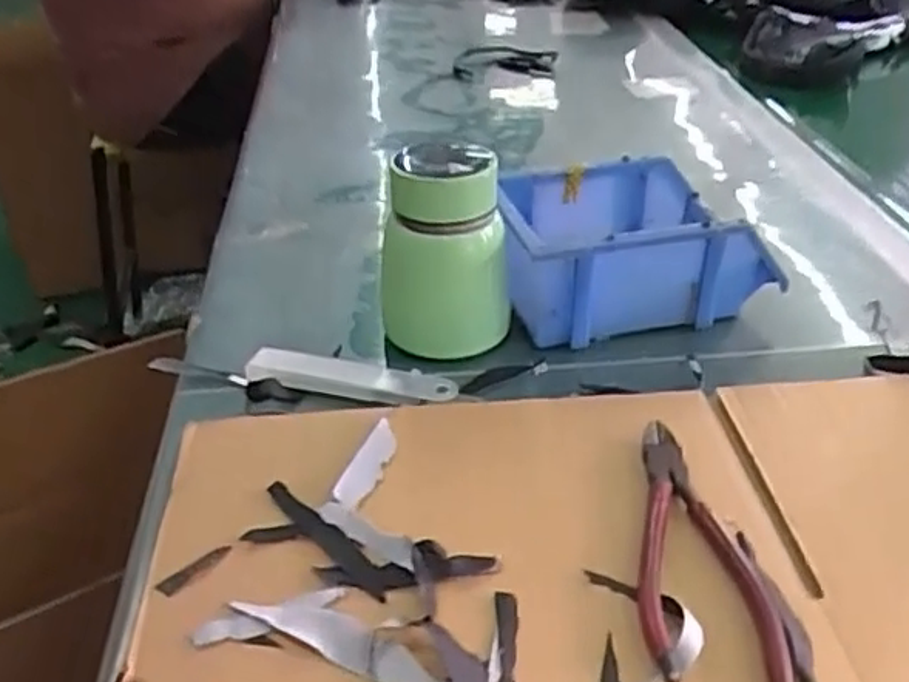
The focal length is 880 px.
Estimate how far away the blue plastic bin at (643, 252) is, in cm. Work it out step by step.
Edge pixels: (512, 307), (784, 271)
Actual span ≈ 18.7 cm
Apparent span = √((784 − 512)² + (307 − 271)²) = 274 px
Distance = focal length × actual span ÷ apparent span = 880 × 18.7 ÷ 274 = 60.1 cm
